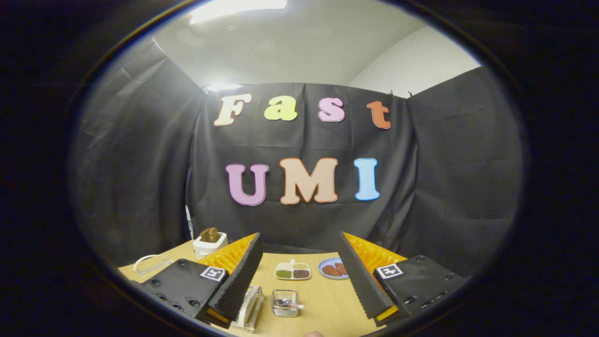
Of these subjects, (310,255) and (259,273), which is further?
(310,255)

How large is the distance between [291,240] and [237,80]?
9.611ft

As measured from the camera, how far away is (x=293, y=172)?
912 millimetres

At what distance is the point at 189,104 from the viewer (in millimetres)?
806

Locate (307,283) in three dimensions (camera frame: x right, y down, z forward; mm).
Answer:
(25, 512, 472)

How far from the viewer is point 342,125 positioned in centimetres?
99.2

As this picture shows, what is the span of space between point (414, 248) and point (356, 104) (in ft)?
4.40

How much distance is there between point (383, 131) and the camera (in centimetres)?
101.0

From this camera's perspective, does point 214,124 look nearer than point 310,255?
No

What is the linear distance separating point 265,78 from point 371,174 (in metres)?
2.65

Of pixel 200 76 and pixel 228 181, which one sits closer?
pixel 228 181

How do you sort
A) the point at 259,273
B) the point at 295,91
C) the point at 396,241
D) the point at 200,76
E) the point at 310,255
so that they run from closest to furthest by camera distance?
the point at 259,273 → the point at 310,255 → the point at 396,241 → the point at 295,91 → the point at 200,76

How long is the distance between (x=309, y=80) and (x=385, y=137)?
93.27 inches

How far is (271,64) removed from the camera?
1.93 meters

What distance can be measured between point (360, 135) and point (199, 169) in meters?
1.15

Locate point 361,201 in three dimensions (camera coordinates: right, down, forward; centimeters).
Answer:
(37.2, 19.4, 89.7)

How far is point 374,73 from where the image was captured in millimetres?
1725

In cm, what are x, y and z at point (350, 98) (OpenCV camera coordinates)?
(39.2, -70.2, 104.7)

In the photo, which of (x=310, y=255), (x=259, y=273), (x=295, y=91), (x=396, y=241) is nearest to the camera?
(x=259, y=273)

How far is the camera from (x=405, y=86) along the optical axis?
3.669ft

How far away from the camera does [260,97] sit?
100.1 cm

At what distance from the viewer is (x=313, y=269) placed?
0.58 m

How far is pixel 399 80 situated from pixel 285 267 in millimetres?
2293
